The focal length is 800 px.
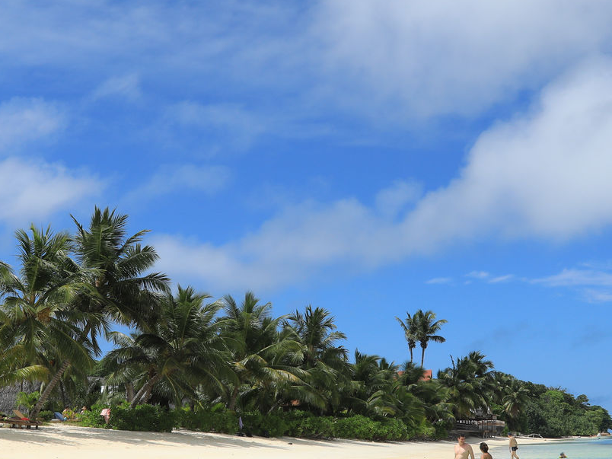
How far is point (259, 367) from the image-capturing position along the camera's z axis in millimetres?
44105

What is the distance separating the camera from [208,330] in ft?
124

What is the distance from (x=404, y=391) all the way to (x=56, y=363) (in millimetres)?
34454

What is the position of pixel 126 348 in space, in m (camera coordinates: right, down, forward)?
(-8.44, 5.62, 36.92)

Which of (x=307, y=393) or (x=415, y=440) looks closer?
(x=307, y=393)

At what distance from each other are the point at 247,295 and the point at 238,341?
484cm

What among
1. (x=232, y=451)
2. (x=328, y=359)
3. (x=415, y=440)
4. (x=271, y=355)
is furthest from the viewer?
(x=415, y=440)

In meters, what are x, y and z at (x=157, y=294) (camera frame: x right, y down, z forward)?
(-6.53, 2.92, 34.77)

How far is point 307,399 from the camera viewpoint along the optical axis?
161ft

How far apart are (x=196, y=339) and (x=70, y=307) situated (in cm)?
754

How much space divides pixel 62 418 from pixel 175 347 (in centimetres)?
971

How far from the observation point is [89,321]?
107 feet

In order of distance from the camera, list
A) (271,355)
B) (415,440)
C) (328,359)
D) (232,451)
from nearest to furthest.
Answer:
(232,451) → (271,355) → (328,359) → (415,440)

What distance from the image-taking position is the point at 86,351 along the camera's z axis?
102 ft

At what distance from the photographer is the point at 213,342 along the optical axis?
38663 mm

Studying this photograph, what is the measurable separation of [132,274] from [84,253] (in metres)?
2.21

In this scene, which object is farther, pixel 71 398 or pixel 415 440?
pixel 415 440

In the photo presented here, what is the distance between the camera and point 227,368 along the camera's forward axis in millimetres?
38748

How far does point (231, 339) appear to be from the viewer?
137ft

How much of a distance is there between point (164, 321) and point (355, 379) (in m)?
24.7

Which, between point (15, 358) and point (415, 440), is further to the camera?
point (415, 440)

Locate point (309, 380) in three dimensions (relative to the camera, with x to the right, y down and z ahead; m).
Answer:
(0.16, 8.90, 46.48)

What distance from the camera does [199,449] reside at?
2950cm
